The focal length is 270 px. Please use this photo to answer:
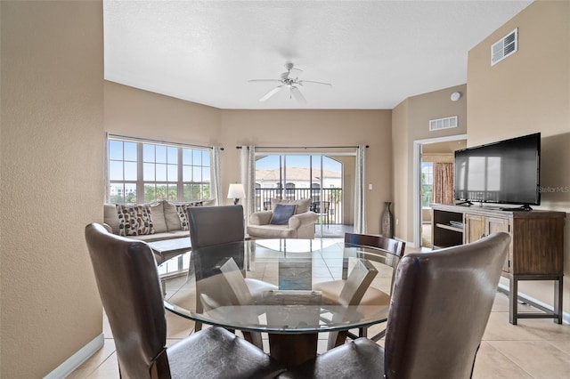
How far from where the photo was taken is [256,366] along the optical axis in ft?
3.36

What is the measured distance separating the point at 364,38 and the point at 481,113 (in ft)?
5.40

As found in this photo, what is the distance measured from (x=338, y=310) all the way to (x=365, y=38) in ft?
9.68

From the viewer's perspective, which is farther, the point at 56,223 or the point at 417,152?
the point at 417,152

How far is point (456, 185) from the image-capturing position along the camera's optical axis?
331 cm

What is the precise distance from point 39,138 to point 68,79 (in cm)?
46

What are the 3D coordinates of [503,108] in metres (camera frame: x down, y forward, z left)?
(-0.87, 2.87, -2.33)

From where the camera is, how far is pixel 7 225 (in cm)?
131

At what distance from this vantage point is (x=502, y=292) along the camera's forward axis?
2.84 metres

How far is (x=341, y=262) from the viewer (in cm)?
231

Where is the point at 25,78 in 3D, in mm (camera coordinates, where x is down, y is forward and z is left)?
(-579, 1408, 1356)

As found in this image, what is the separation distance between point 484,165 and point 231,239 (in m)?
2.75

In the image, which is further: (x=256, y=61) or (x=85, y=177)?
(x=256, y=61)

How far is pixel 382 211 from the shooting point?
19.3 ft

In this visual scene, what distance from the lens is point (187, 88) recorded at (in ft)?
15.4

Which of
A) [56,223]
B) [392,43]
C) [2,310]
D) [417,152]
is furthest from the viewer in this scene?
[417,152]

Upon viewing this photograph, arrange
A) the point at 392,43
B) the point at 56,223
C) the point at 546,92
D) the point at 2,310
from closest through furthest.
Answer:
the point at 2,310 < the point at 56,223 < the point at 546,92 < the point at 392,43

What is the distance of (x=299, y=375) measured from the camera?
38.3 inches

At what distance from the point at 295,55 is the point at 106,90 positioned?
307cm

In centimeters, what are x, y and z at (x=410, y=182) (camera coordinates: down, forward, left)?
(-13, 512, -237)

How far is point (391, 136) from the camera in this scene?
5.88m

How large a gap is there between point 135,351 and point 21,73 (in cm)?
154

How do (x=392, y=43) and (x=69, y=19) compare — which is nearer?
(x=69, y=19)
